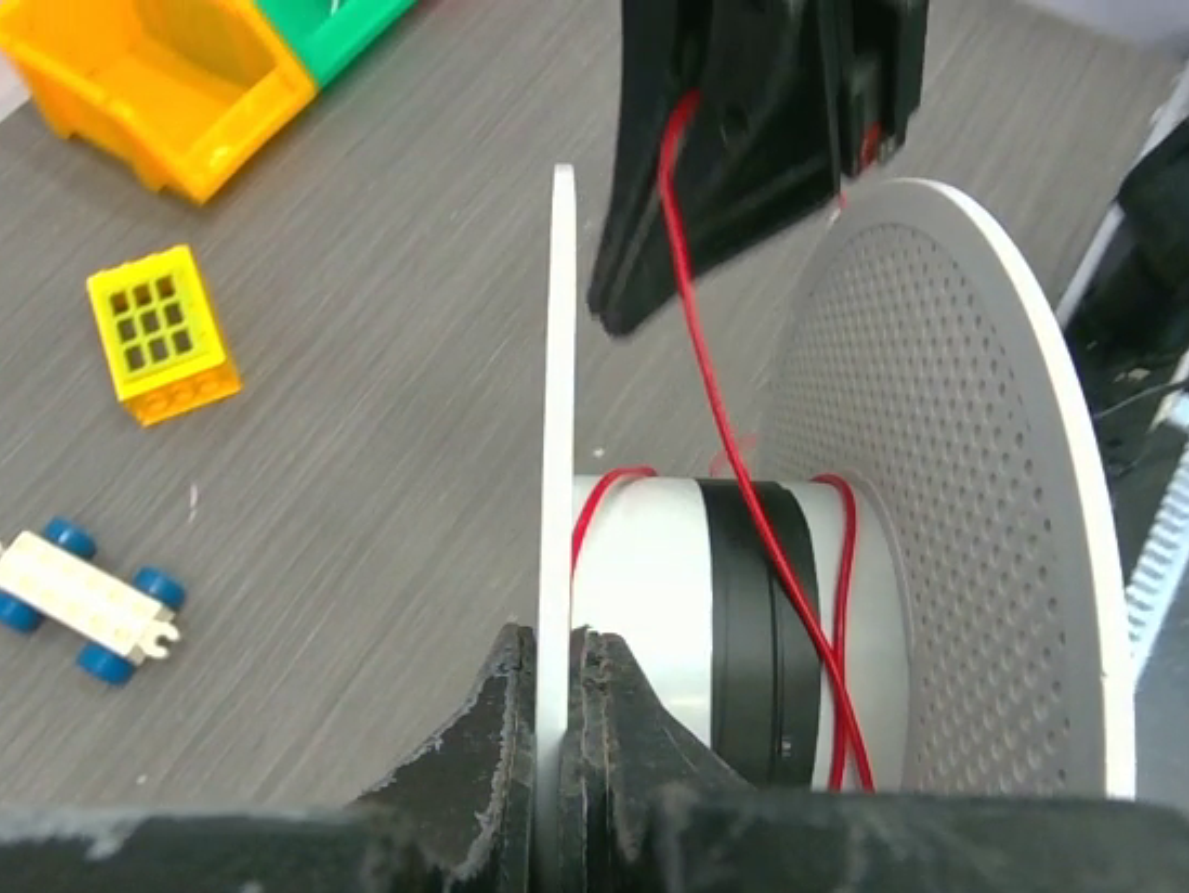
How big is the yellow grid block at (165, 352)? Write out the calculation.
Actual size: about 10.0 cm
Endpoints: (134, 262), (186, 411)
Apparent size = sqrt((186 - 134)^2 + (411 - 262)^2) = 158 px
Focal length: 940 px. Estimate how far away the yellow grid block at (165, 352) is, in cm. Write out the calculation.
Depth = focal length * actual size / apparent size = 940 * 10.0 / 158 = 59.5 cm
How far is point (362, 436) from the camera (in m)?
0.57
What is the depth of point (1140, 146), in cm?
66.0
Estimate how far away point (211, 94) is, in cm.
67.7
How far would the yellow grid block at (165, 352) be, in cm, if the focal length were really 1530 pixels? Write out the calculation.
Depth = focal length * actual size / apparent size = 1530 * 10.0 / 158 = 96.8 cm
